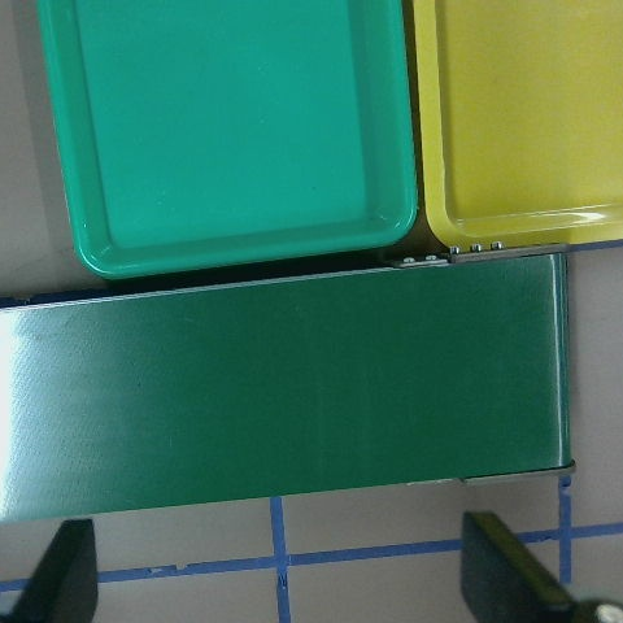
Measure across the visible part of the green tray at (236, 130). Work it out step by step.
True size ~ 25.1 cm
Opposite edges: (58, 140), (409, 112)
Size in pixels = sqrt((409 - 58)**2 + (140 - 112)**2) = 352 px
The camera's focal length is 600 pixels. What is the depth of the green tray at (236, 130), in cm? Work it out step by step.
Distance = focal length * true size / size in pixels = 600 * 25.1 / 352 = 42.8 cm
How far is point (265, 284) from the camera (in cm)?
40.2
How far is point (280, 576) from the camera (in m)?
0.508
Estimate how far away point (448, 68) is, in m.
0.445
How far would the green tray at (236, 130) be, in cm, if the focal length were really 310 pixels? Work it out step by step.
Distance = focal length * true size / size in pixels = 310 * 25.1 / 352 = 22.1 cm
